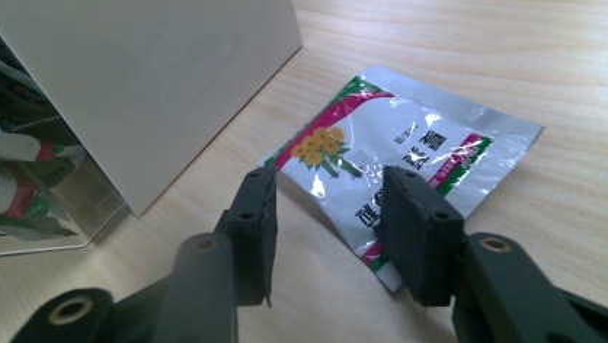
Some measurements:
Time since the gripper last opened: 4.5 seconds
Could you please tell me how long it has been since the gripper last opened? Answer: It has been 4.5 seconds since the gripper last opened.
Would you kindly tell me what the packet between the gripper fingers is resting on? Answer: The packet is resting on a light wood-grain surface.
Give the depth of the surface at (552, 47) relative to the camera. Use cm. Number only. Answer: 13.9
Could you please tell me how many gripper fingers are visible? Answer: Two fingers
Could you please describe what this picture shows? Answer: A black two-fingered gripper is positioned over a shiny white packet with flowers and dark lettering printed on it, lying on a light wooden surface beside a white box.
